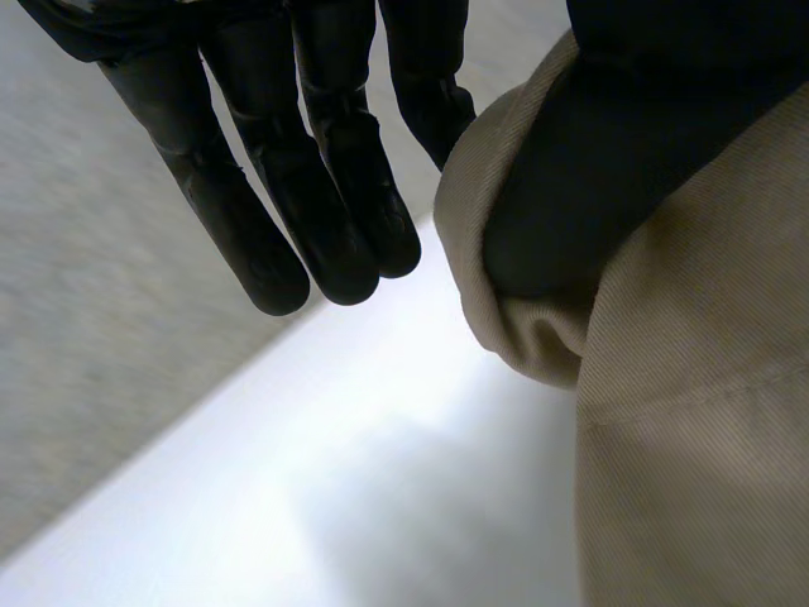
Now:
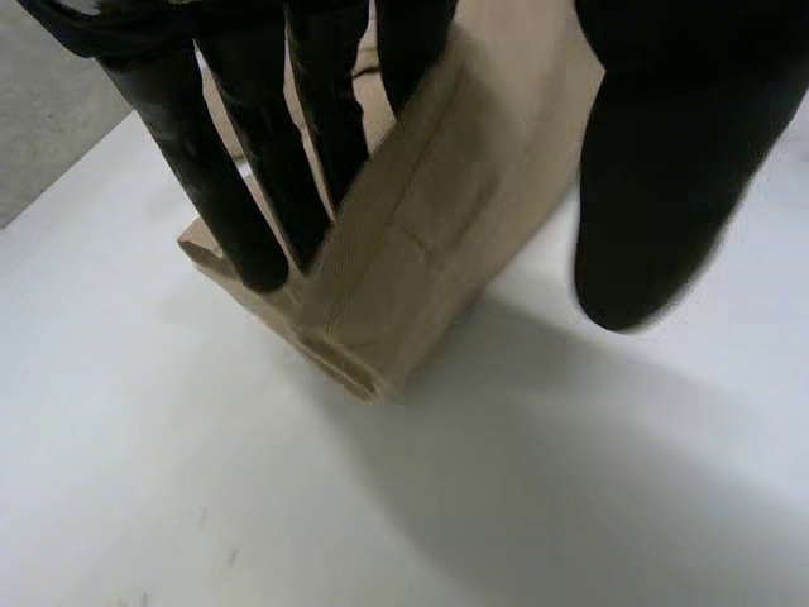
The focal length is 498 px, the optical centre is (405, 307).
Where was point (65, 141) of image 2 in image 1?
[175, 399]
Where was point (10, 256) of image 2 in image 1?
[92, 542]
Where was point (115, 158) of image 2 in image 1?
[220, 432]
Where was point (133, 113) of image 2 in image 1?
[244, 371]
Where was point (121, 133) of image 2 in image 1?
[230, 396]
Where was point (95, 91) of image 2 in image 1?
[213, 352]
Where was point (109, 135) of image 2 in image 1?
[217, 395]
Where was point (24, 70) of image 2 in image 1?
[155, 338]
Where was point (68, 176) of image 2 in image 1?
[171, 439]
